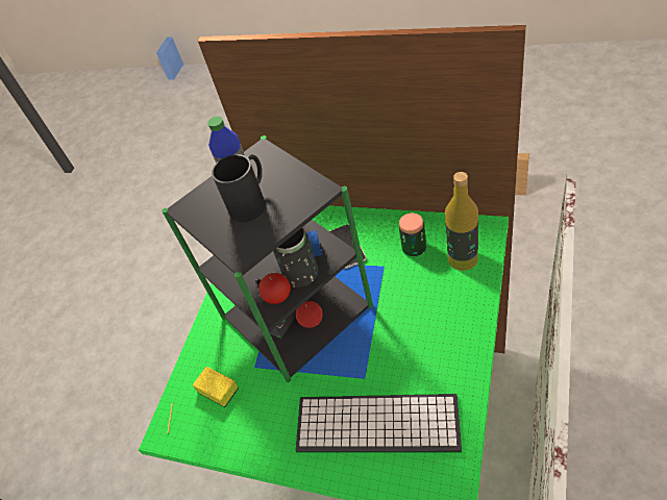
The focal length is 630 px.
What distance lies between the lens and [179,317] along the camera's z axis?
2805mm

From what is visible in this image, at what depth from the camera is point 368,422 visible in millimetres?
1405

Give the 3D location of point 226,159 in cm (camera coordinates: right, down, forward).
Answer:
(-21.3, -17.9, 124.4)

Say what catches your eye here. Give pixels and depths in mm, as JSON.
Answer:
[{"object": "mug", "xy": [241, 191], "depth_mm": 1214}, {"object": "bottle", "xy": [462, 226], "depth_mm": 1508}, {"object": "jar", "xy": [413, 234], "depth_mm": 1623}]

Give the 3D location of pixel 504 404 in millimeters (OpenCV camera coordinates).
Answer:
(613, 556, 2306)

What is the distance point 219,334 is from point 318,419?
0.376 meters

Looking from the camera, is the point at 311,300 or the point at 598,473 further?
the point at 598,473

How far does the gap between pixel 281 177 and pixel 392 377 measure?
1.754 feet

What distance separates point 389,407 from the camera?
4.654ft

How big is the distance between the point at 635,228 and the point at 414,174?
1362mm

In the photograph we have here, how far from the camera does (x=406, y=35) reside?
1.453m

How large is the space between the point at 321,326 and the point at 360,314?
0.103 m

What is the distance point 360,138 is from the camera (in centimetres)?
173.5

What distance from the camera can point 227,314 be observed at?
1.661 metres

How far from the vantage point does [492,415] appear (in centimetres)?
228.9

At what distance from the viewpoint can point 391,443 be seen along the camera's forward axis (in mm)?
1367

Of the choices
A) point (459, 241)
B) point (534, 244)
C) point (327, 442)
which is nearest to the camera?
point (327, 442)

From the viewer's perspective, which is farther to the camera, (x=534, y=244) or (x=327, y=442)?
(x=534, y=244)
